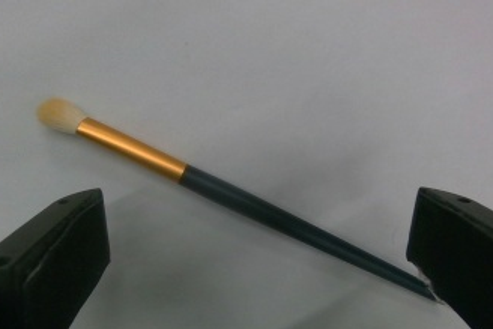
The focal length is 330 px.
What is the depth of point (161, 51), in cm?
11.4
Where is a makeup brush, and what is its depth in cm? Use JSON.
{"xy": [230, 197], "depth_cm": 11.3}
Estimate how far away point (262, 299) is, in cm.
11.7
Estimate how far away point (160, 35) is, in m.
0.114
